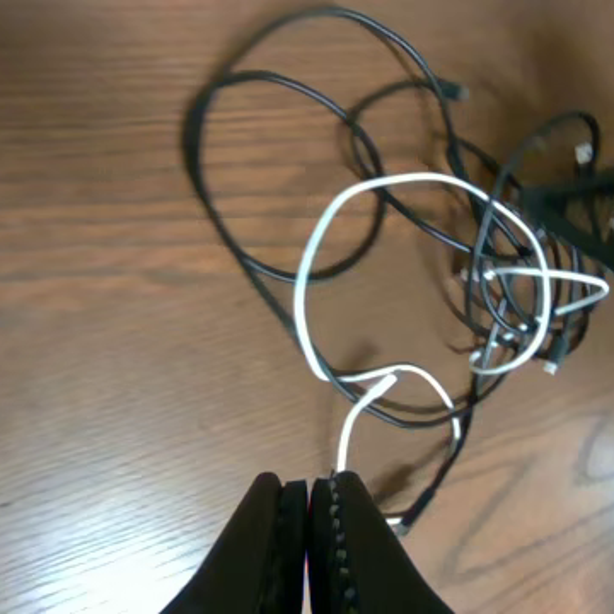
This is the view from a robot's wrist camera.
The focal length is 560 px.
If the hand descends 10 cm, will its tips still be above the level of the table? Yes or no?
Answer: Yes
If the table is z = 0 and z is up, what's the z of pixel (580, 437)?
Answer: Its height is 0.0 cm.
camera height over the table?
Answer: The camera is at 29.9 cm.
